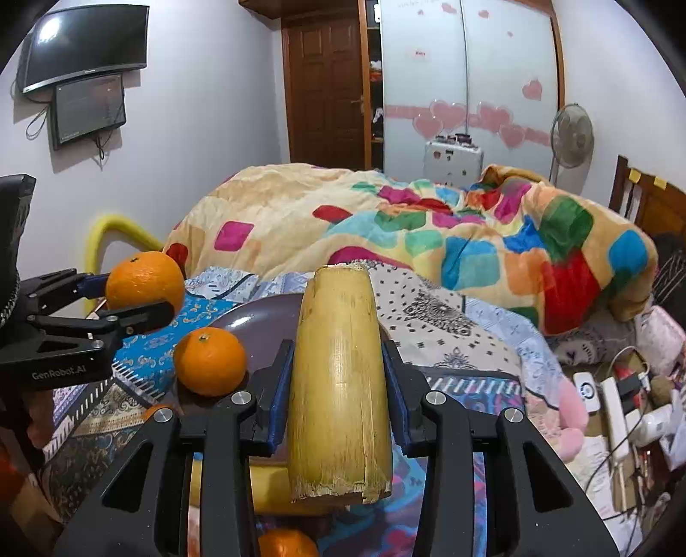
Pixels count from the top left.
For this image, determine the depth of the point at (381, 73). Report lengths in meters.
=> 1.44 m.
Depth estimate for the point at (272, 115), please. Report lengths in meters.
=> 2.19 m.
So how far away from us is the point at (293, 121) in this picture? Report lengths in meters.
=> 2.29 m.
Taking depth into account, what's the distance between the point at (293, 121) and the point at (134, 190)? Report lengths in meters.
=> 1.82 m.
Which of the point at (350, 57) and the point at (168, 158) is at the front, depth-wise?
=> The point at (168, 158).
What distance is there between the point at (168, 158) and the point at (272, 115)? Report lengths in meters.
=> 1.42 m.
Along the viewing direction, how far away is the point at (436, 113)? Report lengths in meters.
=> 1.48 m.
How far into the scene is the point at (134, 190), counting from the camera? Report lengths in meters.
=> 1.02 m.
